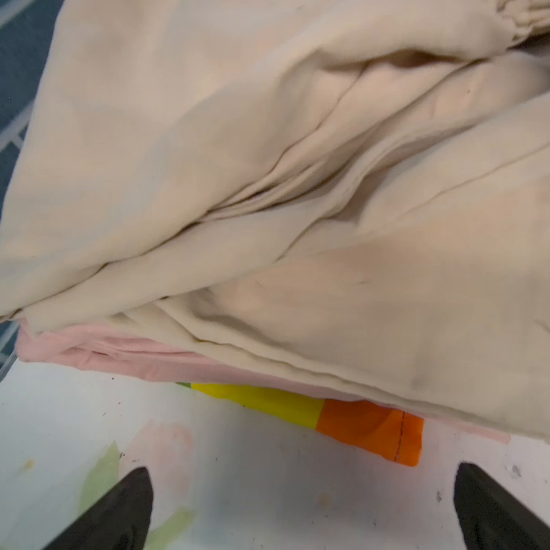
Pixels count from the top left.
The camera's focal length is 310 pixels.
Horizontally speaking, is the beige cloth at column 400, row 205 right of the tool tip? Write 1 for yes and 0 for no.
1
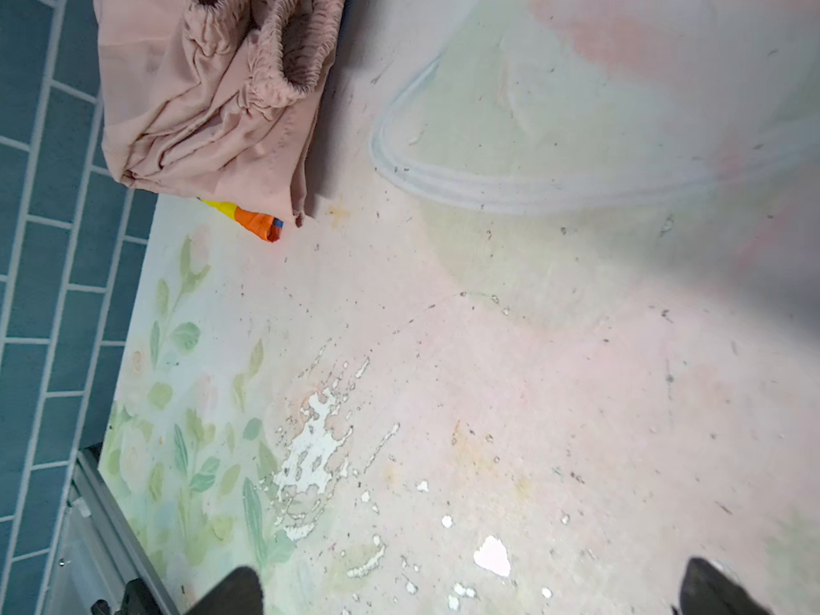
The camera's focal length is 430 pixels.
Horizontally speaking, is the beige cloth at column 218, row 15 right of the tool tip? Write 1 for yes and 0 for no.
0
